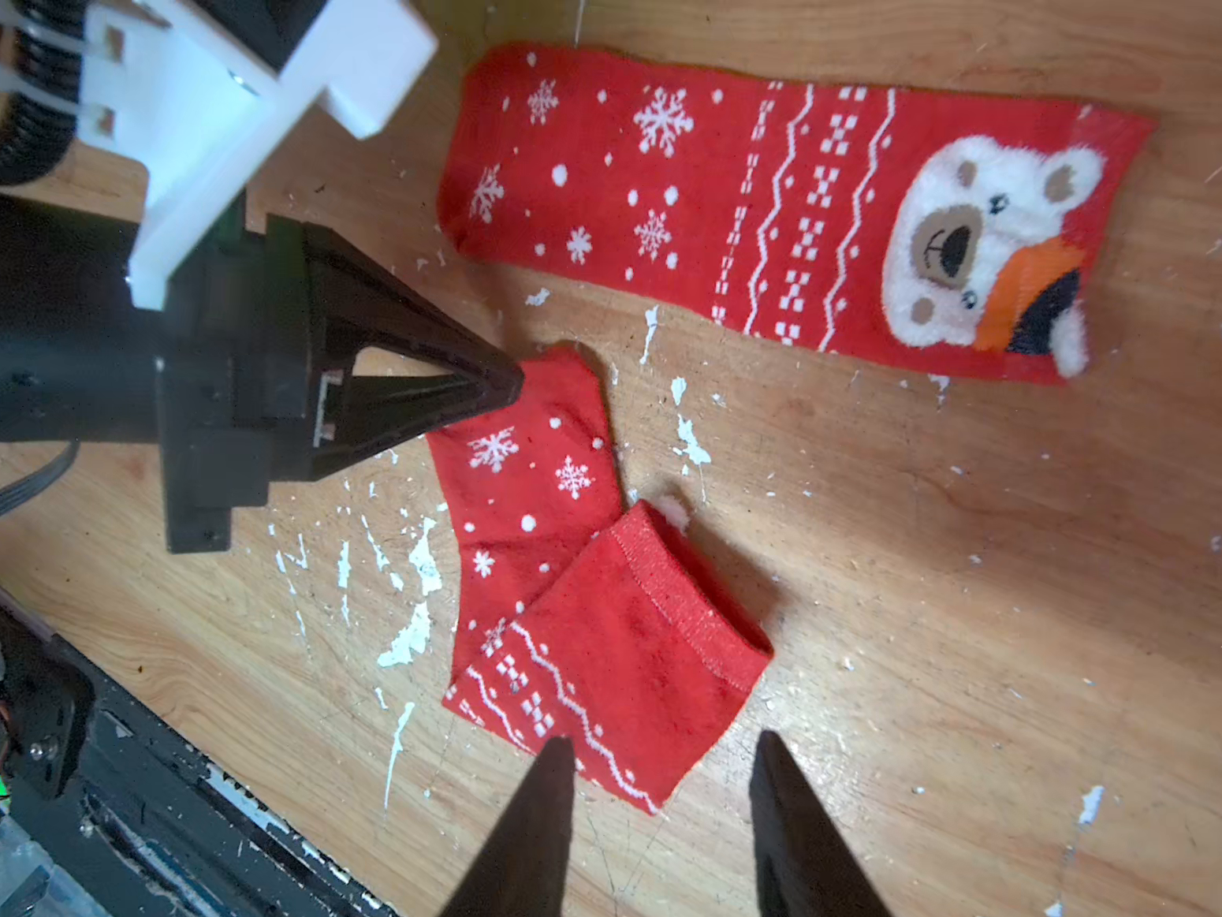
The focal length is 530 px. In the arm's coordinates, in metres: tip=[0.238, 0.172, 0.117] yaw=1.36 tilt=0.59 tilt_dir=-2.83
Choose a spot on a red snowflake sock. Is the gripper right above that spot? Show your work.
Red snowflake sock: pixel (525, 461)
Spot straight below the gripper: (756, 627)
Gap right in the image ≈ -0.096 m
Gap up in the image ≈ 0.056 m
Image right, in the arm's axes = (cos(yaw), sin(yaw)) = (cos(1.36), sin(1.36)) = (0.209, 0.978)
Image up, in the arm's axes = (-sin(yaw), cos(yaw)) = (-0.978, 0.209)
Move = gap right × image right + gap up × image up = -0.096 × (0.209, 0.978) + 0.056 × (-0.978, 0.209) = (-0.075, -0.082) m
Goal = tip + move = (0.238, 0.172) + (-0.075, -0.082) = (0.163, 0.090) m
Distance to move = √((-0.075)² + (-0.082)²) = 0.111 m
Lined up (within 0.02 m)? 0.111 ≥ 0.02, so no
